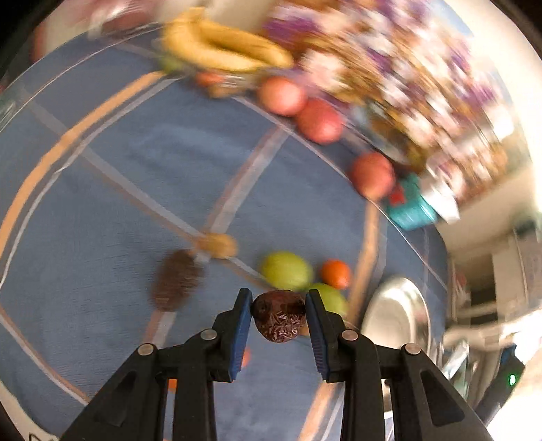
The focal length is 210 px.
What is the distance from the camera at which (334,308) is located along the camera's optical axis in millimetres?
206

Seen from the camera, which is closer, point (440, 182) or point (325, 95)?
point (440, 182)

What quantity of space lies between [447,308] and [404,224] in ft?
1.088

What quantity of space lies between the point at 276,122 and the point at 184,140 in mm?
150

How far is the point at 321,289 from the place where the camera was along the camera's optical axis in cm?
21.2

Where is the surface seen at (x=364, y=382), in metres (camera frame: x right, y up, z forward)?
(0.028, -0.048, 0.046)

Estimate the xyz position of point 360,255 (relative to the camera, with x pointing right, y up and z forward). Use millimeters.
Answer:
(130, -49, 287)

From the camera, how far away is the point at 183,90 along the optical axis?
25.6 cm

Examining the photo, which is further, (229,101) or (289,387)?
(229,101)

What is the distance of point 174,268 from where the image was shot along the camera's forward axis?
0.155m

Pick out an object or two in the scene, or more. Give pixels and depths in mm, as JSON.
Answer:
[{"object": "rounder date", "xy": [280, 320], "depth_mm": 104}]

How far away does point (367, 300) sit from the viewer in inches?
10.60

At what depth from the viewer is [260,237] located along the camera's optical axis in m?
0.230

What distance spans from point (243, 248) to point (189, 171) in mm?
104

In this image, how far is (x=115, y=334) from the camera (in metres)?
0.130

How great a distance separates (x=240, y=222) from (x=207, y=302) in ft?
0.294

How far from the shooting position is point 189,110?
0.248 metres

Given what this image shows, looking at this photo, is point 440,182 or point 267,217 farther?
point 440,182
